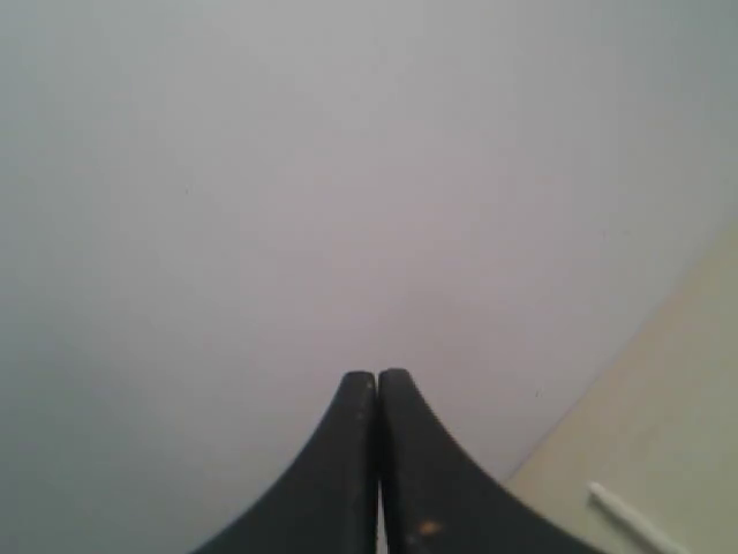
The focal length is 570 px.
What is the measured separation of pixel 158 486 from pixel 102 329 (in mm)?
170

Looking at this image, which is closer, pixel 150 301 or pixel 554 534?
pixel 554 534

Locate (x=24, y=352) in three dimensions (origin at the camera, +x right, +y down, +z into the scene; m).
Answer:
(-0.314, 0.090, 0.526)

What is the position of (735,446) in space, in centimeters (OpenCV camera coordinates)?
(27.3, 14.3, 42.5)

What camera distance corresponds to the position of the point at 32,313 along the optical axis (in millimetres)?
519

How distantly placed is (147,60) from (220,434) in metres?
0.355

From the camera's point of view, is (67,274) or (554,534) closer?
(554,534)

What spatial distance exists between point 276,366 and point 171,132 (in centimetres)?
24.0

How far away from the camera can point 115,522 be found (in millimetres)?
572

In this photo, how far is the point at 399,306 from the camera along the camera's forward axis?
56.7 centimetres

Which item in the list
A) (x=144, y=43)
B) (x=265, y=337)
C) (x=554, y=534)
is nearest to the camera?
(x=554, y=534)

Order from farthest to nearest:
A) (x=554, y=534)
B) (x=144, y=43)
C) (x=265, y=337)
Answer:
1. (x=265, y=337)
2. (x=144, y=43)
3. (x=554, y=534)

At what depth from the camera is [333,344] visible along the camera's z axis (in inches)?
22.23

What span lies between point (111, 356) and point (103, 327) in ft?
0.095

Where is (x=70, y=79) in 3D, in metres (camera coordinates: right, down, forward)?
(-0.249, -0.147, 0.482)

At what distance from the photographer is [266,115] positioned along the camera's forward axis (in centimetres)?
51.0

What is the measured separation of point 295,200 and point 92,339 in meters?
0.228

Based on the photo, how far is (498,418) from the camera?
1.992ft

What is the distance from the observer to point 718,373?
480 mm

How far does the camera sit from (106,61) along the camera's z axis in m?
0.483

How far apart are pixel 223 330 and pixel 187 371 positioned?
0.053m

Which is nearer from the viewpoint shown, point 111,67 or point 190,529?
point 111,67

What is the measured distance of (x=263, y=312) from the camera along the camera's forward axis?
0.547 m
